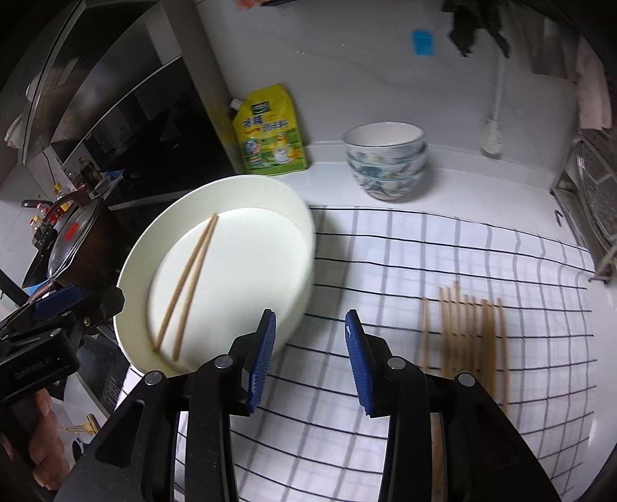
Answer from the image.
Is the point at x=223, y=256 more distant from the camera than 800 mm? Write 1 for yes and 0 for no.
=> 0
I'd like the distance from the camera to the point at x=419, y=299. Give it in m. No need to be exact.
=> Depth: 0.25 m.
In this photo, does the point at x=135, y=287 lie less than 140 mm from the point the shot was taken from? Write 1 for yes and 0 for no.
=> 0
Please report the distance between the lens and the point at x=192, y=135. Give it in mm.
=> Looks like 360 mm.
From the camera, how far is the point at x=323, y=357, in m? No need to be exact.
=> It's roughly 0.24 m from the lens.
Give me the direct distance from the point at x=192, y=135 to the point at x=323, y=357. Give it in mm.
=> They're about 432 mm apart.
